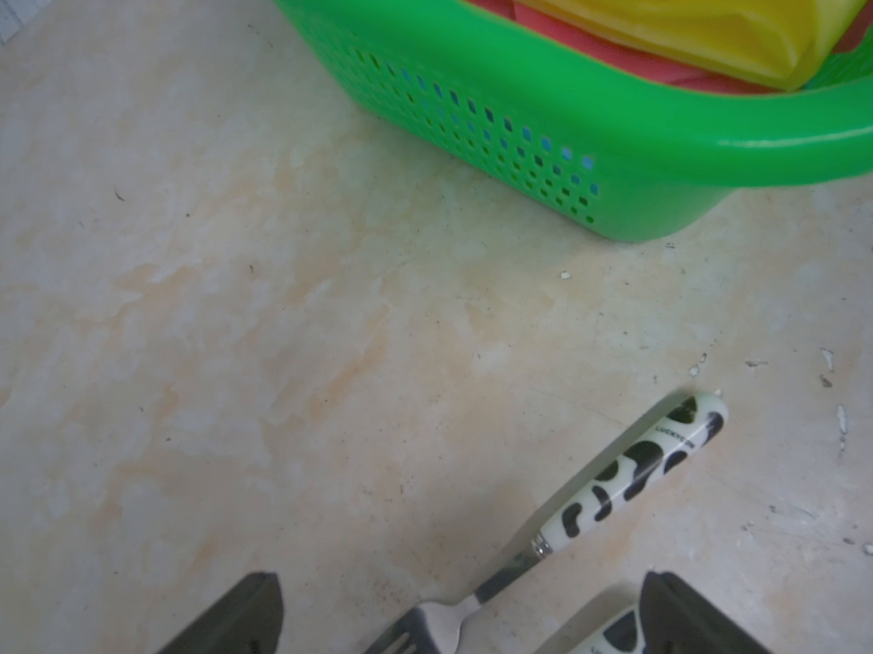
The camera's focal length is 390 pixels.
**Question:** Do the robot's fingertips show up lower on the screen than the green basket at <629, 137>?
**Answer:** Yes.

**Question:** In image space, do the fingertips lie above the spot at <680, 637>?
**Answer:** Yes.

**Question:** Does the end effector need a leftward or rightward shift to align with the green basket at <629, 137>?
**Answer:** Right.

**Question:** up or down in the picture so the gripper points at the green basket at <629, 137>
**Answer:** Up in the wrist-cam view.

